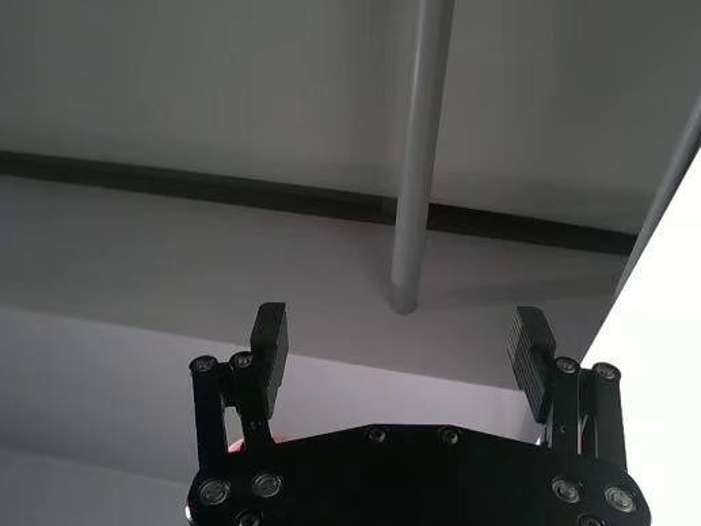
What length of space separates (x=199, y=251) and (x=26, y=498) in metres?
0.688

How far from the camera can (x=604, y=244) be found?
1.030 metres

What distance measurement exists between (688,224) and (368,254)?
0.663 metres

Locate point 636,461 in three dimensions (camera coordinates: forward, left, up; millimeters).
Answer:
(430, -234, -162)

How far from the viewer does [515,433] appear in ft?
2.786

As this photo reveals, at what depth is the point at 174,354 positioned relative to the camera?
0.884 m

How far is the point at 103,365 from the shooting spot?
94.4 centimetres

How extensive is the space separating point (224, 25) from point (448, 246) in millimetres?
566

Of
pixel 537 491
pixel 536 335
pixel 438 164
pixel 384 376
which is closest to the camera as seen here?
pixel 537 491

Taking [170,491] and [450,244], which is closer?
[450,244]

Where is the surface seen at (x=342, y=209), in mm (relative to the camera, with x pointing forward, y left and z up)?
(1143, 17, 115)

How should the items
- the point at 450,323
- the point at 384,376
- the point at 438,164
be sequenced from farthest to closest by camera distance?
1. the point at 438,164
2. the point at 450,323
3. the point at 384,376

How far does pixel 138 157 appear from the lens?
3.681 feet

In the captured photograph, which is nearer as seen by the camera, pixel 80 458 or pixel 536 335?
pixel 536 335

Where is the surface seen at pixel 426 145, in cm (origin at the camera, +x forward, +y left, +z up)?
(72.3, -10.4, 16.0)

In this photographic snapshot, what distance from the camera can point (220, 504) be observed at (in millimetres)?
104

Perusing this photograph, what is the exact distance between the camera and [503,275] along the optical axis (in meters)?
0.980

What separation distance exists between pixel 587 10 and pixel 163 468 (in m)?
1.180

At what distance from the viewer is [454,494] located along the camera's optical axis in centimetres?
10.5

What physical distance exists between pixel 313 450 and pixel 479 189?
0.929 meters

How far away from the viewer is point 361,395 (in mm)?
857

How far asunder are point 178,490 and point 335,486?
48.55 inches

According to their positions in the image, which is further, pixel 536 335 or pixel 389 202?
pixel 389 202
